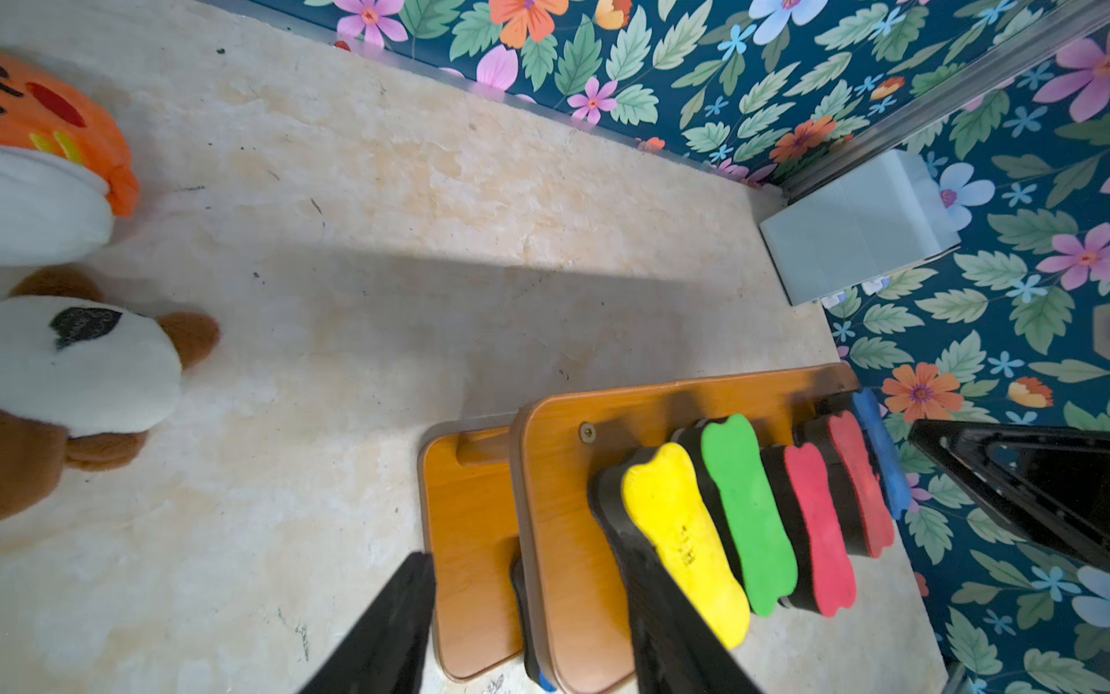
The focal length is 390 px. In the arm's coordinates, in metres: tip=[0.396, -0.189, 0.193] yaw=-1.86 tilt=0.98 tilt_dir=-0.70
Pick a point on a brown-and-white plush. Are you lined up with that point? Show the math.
Brown-and-white plush: at (94, 362)
Spot straight below the gripper: (387, 542)
Error right in the picture ≈ -0.140 m
Error up in the picture ≈ 0.070 m
Picture right, in the arm's axes = (cos(yaw), sin(yaw)) = (cos(-1.86), sin(-1.86)) = (-0.285, -0.958)
Picture up, in the arm's axes = (-sin(yaw), cos(yaw)) = (0.958, -0.285)
Move = error right × picture right + error up × picture up = -0.140 × (-0.285, -0.958) + 0.070 × (0.958, -0.285) = (0.107, 0.114) m
Goal = tip + move = (0.396, -0.189) + (0.107, 0.114) = (0.503, -0.075) m
Length of the move = √(0.107² + 0.114²) = 0.156 m
Lined up (within 0.02 m)? 0.156 ≥ 0.02, so no
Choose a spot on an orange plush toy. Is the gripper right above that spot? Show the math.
Orange plush toy: at (78, 191)
Spot straight below the gripper: (387, 542)
Error right in the picture ≈ -0.160 m
Error up in the picture ≈ 0.136 m
Picture right, in the arm's axes = (cos(yaw), sin(yaw)) = (cos(-1.86), sin(-1.86)) = (-0.285, -0.958)
Picture up, in the arm's axes = (-sin(yaw), cos(yaw)) = (0.958, -0.285)
Move = error right × picture right + error up × picture up = -0.160 × (-0.285, -0.958) + 0.136 × (0.958, -0.285) = (0.176, 0.115) m
Goal = tip + move = (0.396, -0.189) + (0.176, 0.115) = (0.572, -0.074) m
Length of the move = √(0.176² + 0.115²) = 0.210 m
Lined up (within 0.02 m)? 0.210 ≥ 0.02, so no
